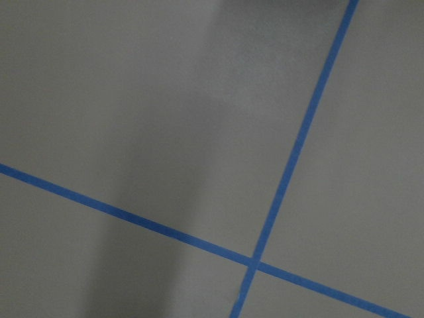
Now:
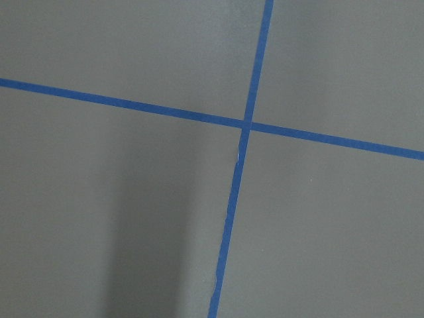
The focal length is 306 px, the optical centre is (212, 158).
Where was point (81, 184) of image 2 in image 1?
[62, 296]
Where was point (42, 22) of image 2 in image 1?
[52, 108]
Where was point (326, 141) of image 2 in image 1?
[334, 296]
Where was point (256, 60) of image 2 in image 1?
[276, 195]
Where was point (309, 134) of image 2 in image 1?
[318, 285]
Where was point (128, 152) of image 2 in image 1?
[121, 270]
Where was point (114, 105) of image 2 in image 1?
[115, 215]
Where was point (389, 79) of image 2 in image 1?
[411, 242]
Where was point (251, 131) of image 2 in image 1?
[257, 271]
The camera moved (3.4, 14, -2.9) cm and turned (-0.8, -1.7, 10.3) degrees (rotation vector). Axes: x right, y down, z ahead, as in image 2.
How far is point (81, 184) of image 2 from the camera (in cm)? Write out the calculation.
Same point in image 1: (62, 296)
Lens distortion: small
Without the rotation = (62, 296) rotated by (0.8, 1.7, -10.3) degrees = (100, 312)
Disparity in y = 312 - 184 = 128 px
Pixels from centre = 312 - 158 = 154 px
Depth = (focal length × move down - pixels from centre × move ahead) / disparity = (306 × 14 - 154 × (-2.9)) / 128 = (4284 - (-446.6)) / 128 = 4730.6 / 128 = 37.0 cm
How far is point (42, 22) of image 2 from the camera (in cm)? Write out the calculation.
Same point in image 1: (52, 108)
Lens distortion: small
Without the rotation = (52, 108) rotated by (0.8, 1.7, -10.3) degrees = (56, 133)
Disparity in y = 133 - 22 = 111 px
Pixels from centre = 133 - 158 = -25 px
Depth = (focal length × move down - pixels from centre × move ahead) / disparity = (306 × 14 - (-25) × (-2.9)) / 111 = (4284 - 72.5) / 111 = 4211.5 / 111 = 37.9 cm
